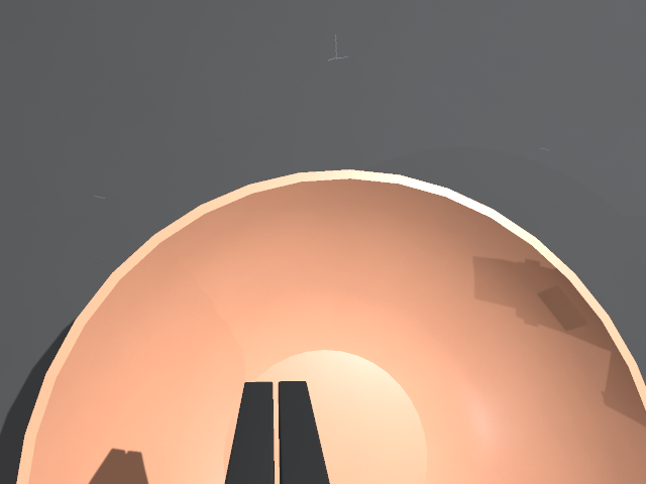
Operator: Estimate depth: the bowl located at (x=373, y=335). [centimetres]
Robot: 21.9
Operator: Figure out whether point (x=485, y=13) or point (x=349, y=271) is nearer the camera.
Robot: point (x=349, y=271)
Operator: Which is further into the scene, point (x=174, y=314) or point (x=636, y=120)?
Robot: point (x=636, y=120)
